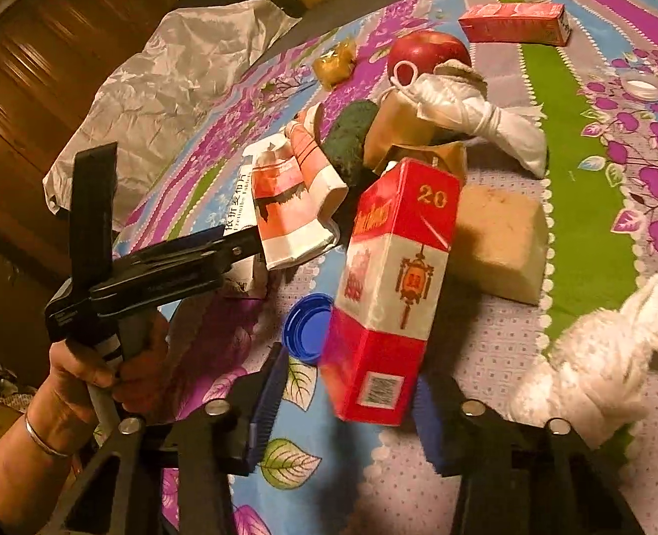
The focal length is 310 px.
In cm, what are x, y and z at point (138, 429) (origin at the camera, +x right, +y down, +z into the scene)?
(-5.2, 4.3, 6.2)

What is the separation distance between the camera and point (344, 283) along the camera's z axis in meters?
0.121

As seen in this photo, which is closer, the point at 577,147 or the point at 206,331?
the point at 577,147

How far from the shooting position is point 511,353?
0.350 feet

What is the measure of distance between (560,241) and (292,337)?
0.154m

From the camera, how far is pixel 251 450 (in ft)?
0.213

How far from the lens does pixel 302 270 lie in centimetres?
20.3

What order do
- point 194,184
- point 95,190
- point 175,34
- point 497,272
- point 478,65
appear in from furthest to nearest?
point 175,34
point 194,184
point 478,65
point 95,190
point 497,272

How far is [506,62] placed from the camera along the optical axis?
0.207 m

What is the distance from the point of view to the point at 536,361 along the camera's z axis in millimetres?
98

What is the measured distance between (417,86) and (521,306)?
12.5 centimetres

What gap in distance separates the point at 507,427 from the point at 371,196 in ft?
0.301

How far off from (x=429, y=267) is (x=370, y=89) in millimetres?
300

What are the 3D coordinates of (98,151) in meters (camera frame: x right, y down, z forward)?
(-0.130, -0.065, 0.126)

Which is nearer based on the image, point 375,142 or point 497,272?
point 497,272

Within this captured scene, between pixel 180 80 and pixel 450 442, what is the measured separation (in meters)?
1.596

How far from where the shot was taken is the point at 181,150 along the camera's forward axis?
76.2 centimetres

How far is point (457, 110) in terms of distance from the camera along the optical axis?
132 millimetres

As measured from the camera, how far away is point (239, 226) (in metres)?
0.227

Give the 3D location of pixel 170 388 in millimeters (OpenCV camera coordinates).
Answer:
(-135, 101, 218)

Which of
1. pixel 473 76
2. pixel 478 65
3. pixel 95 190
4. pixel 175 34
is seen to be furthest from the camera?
pixel 175 34

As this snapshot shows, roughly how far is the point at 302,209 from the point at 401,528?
0.189 m
